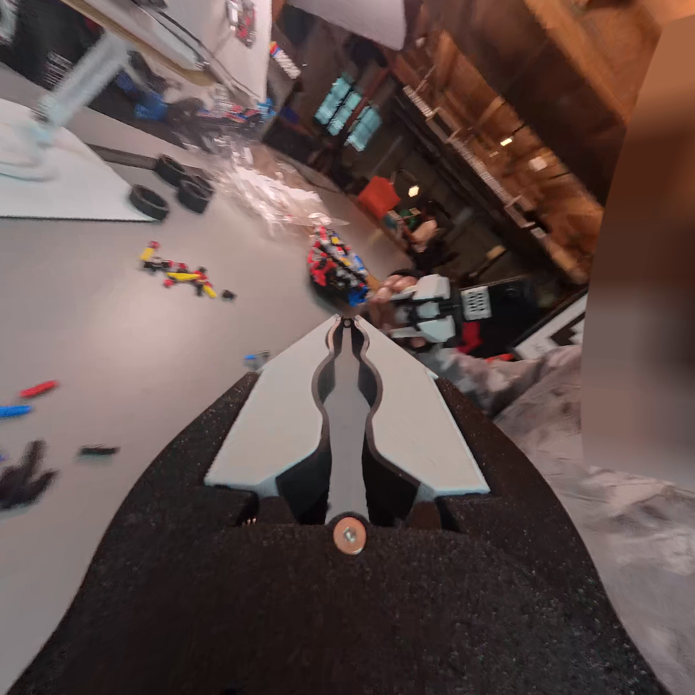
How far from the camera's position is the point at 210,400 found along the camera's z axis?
236 millimetres

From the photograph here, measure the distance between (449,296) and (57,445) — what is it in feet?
1.118

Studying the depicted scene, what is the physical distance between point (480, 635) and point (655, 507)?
29.2cm

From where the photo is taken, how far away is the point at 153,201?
353mm

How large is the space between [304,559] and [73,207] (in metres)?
0.367

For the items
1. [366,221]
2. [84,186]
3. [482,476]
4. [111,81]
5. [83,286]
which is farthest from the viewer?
[366,221]

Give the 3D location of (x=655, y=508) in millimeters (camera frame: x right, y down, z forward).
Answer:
(234, 122, 222)

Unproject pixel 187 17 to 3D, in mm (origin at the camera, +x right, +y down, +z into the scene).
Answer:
(-133, -275, 243)

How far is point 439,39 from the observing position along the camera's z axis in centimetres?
458.1

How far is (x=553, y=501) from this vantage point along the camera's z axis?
0.200 feet

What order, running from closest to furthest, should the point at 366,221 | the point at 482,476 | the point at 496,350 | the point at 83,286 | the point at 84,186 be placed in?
the point at 482,476 < the point at 83,286 < the point at 84,186 < the point at 496,350 < the point at 366,221

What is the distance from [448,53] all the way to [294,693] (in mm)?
6813

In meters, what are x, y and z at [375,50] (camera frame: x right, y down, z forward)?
(0.418, -4.370, 4.285)

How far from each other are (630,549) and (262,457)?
0.297m

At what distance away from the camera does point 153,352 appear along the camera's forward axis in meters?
0.230

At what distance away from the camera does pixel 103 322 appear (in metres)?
0.218

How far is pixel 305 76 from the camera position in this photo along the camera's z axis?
4440 mm

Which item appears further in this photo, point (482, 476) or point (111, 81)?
point (111, 81)

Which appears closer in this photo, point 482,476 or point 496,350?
point 482,476

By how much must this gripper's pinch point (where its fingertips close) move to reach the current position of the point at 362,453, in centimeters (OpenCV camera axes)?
(1.6, 12.5, 15.2)

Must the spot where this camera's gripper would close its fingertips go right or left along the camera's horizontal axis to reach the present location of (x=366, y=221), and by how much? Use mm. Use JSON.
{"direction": "right", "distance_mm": 105}

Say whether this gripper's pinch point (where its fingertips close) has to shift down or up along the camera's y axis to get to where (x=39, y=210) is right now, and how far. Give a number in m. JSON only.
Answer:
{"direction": "up", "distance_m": 0.098}

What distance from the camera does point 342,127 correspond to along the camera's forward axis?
13.393 ft

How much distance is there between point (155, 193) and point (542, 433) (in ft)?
1.777

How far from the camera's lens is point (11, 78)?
33.9cm

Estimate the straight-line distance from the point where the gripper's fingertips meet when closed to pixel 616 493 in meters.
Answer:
0.280
